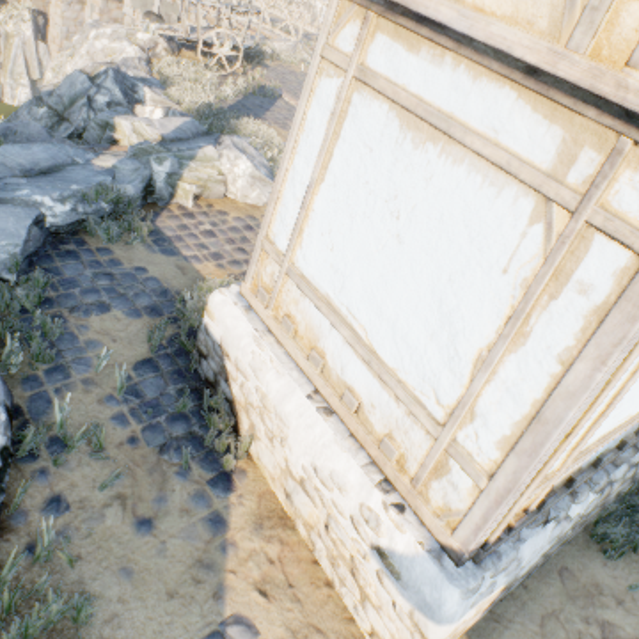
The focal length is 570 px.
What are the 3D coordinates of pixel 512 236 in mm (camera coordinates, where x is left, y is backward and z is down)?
(-1119, -3284, -497)

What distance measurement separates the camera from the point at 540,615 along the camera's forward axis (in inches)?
205

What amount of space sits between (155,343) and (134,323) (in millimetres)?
505

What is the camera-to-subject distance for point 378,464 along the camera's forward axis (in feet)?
14.7

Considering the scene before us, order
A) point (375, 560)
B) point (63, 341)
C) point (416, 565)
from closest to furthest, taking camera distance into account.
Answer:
point (416, 565)
point (375, 560)
point (63, 341)

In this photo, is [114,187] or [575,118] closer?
[575,118]

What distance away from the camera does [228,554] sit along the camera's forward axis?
186 inches

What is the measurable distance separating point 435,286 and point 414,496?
1.52 metres

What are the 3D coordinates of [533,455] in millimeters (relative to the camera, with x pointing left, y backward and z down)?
(-1230, -3446, 752)

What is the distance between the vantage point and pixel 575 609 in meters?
5.37

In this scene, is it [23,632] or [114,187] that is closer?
[23,632]

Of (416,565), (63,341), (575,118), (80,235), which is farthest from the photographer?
(80,235)

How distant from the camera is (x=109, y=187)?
24.3 ft

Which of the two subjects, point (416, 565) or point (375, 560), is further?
point (375, 560)

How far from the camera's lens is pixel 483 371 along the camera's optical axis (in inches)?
141

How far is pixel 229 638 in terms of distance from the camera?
4.29 metres

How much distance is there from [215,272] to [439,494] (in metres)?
4.38

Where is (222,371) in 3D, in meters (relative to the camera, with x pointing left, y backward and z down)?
(0.94, -5.64, 0.47)

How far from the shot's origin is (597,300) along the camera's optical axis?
2995 mm

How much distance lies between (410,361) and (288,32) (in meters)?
20.4

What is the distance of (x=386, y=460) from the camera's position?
4.41 meters

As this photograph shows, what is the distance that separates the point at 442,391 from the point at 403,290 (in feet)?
2.37

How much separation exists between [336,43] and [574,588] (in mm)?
5149
